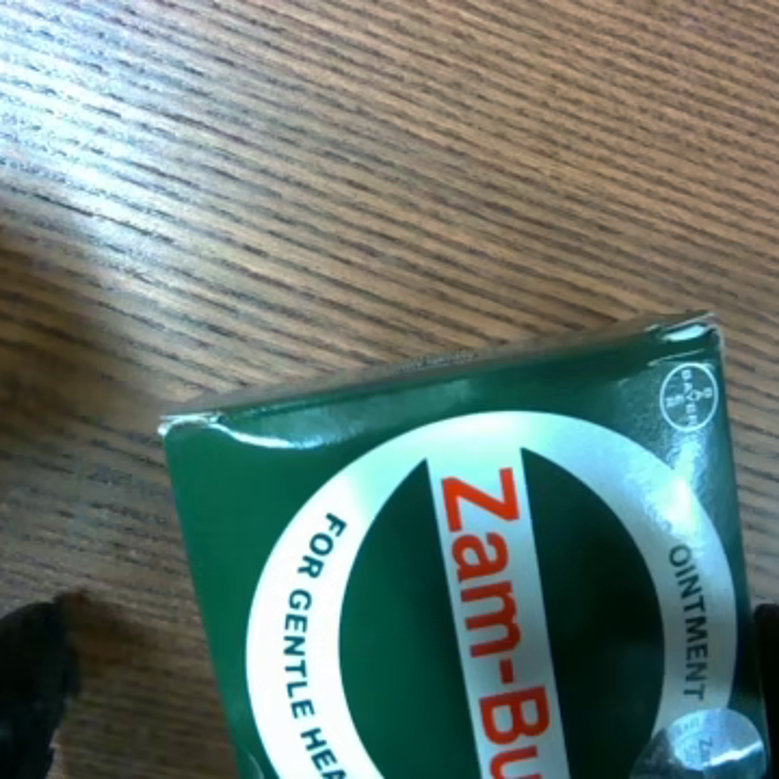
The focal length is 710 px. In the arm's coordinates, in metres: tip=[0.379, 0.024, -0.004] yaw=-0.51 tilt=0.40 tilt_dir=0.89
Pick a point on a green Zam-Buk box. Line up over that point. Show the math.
Green Zam-Buk box: pixel (459, 518)
Going straight down, the gripper lands at: (403, 639)
Error right in the picture ≈ 0.004 m
Error up in the picture ≈ 0.022 m
Picture right, in the arm's axes = (cos(yaw), sin(yaw)) = (cos(-0.51), sin(-0.51)) = (0.873, -0.488)
Picture up, in the arm's axes = (-sin(yaw), cos(yaw)) = (0.488, 0.873)
Move = error right · picture right + error up · picture up = 0.004 · (0.873, -0.488) + 0.022 · (0.488, 0.873) = (0.014, 0.017) m
New position = tip + move = (0.379, 0.024) + (0.014, 0.017) = (0.393, 0.041) m
Length of the move = √(0.014² + 0.017²) = 0.022 m
Lined up to begin with (within 0.02 m)? 0.022 ≥ 0.02, so no
